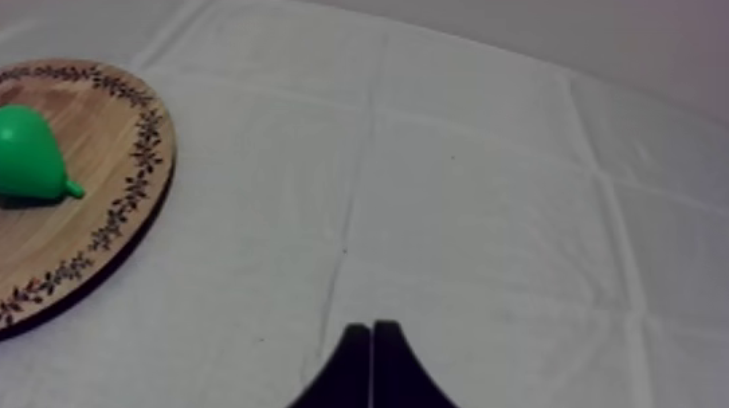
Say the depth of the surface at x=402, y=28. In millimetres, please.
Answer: 591mm or so.
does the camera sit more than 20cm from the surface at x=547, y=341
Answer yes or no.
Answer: Yes.
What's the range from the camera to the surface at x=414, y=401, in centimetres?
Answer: I'd estimate 7.9cm.
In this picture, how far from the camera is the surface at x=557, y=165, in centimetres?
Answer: 46.1cm from the camera.
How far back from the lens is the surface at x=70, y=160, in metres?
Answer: The camera is 0.349m from the surface at x=70, y=160.
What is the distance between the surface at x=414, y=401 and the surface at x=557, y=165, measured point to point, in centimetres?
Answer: Looks like 42.4cm.
